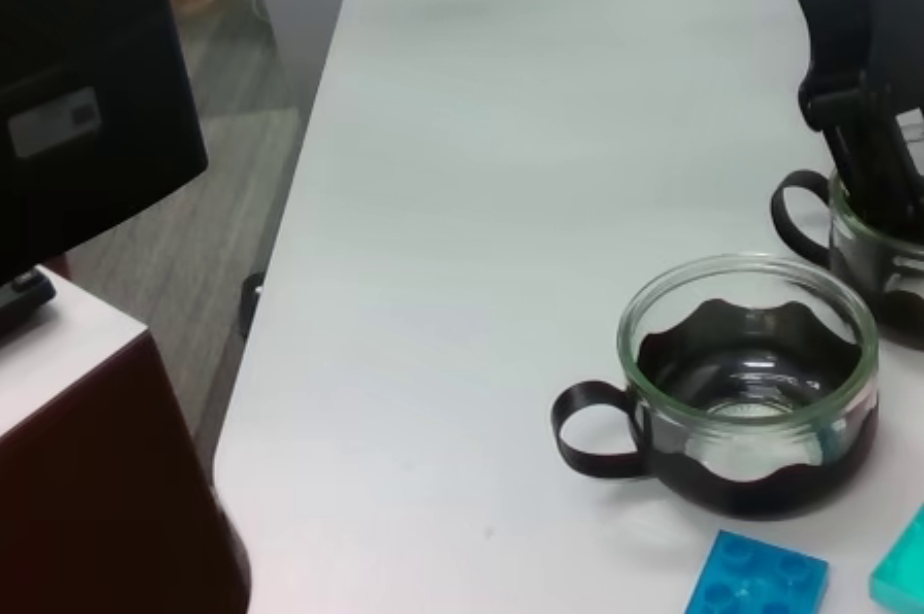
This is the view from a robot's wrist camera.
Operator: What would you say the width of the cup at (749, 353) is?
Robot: 7.6 centimetres or so.
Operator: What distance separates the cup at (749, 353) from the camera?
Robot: Roughly 40.5 centimetres.
